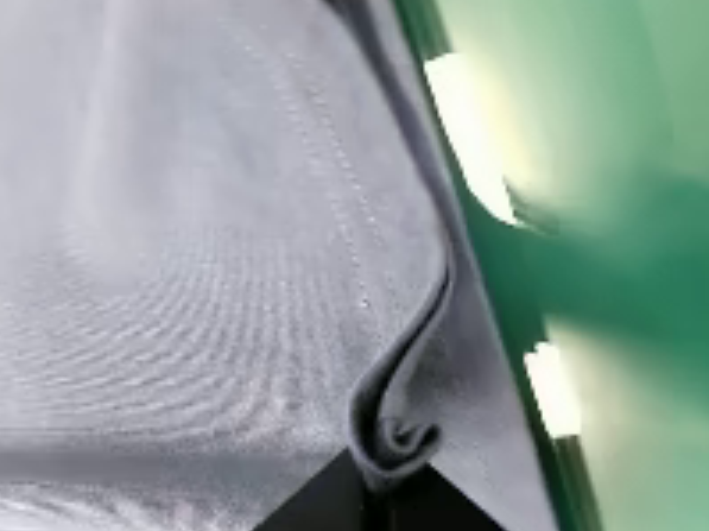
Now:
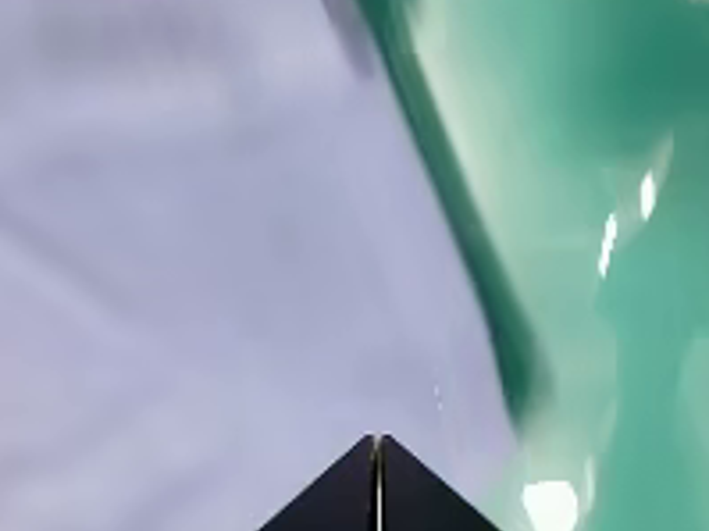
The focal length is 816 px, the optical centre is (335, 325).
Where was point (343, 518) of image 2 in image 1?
on the gripper
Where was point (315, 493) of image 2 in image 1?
on the gripper
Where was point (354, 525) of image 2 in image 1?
on the gripper
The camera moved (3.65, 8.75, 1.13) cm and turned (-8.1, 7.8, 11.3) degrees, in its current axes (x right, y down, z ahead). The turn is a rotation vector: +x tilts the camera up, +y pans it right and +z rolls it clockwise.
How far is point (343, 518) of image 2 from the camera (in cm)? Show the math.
Same point in image 1: it moves with the camera, so can't triangulate
Estimated depth ≈ 12.4 cm
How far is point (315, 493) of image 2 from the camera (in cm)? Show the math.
Same point in image 1: it moves with the camera, so can't triangulate
Estimated depth ≈ 13.3 cm
